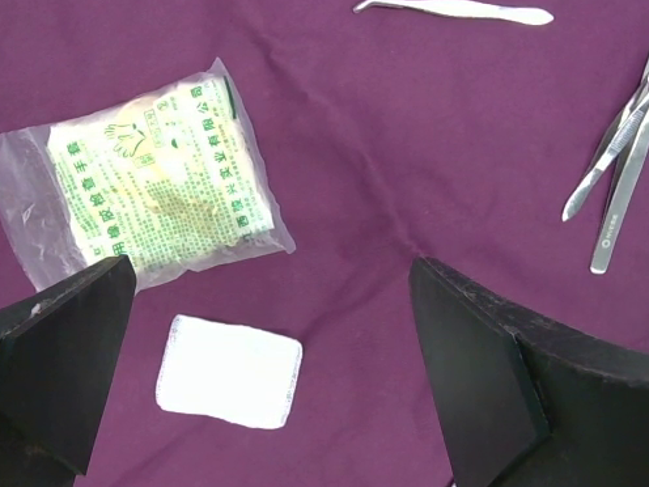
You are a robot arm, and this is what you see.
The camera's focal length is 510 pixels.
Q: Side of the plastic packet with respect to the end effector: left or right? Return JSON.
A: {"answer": "left"}
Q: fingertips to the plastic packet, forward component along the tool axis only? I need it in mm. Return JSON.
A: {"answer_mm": 74}
